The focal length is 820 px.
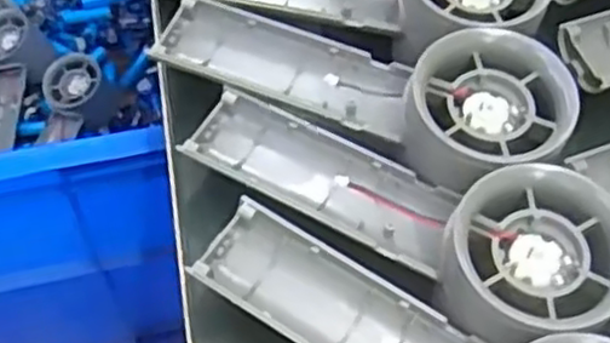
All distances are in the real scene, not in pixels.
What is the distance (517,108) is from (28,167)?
10.68 inches

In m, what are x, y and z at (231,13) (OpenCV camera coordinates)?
(-0.029, -0.063, 0.331)

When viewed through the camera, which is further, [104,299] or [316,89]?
[104,299]

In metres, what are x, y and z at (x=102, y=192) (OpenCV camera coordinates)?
(-0.124, 0.013, 0.506)

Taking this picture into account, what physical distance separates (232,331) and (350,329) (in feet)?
0.163

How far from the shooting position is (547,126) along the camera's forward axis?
288 millimetres

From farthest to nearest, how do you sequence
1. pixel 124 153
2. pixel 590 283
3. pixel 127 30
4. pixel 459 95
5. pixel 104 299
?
pixel 127 30, pixel 104 299, pixel 124 153, pixel 459 95, pixel 590 283

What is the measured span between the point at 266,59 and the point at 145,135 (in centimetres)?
14.7

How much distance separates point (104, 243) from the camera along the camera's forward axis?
1.839 feet

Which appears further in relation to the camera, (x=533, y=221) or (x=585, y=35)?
(x=585, y=35)

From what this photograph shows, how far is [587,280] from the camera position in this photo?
25.8cm

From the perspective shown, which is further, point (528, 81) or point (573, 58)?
point (573, 58)

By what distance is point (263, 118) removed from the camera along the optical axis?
314 mm

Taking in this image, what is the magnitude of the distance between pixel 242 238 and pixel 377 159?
57mm

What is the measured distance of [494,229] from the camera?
10.59 inches

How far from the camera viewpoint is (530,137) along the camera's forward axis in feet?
0.947

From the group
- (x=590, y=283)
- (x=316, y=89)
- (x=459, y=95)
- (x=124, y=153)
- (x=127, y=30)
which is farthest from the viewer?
(x=127, y=30)

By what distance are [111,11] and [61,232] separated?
1.189ft

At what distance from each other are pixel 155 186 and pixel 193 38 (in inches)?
7.60

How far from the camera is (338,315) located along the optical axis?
279 mm

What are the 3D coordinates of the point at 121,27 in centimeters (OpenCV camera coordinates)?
(-18.8, -14.8, 84.5)

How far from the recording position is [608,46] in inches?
13.31

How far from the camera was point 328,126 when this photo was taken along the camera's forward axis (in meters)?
0.308
